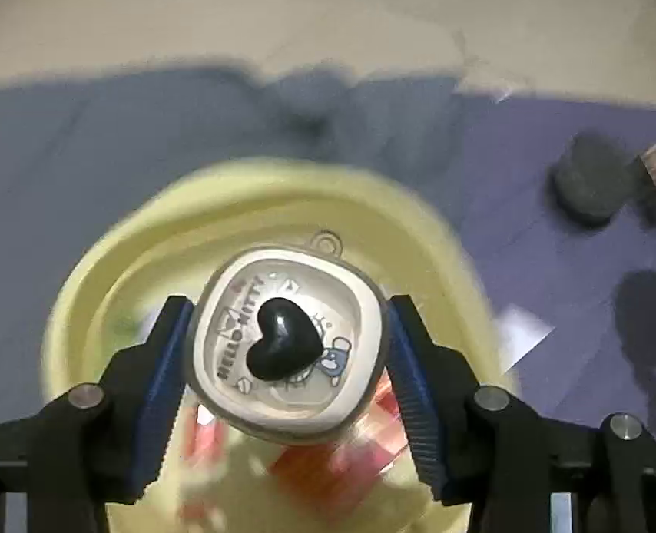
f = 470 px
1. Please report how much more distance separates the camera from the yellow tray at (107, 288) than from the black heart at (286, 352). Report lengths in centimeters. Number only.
16.4
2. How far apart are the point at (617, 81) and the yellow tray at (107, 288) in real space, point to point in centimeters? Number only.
148.7
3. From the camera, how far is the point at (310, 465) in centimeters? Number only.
25.6
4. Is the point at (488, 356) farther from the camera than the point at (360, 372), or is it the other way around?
point at (488, 356)
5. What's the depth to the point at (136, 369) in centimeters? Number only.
8.9
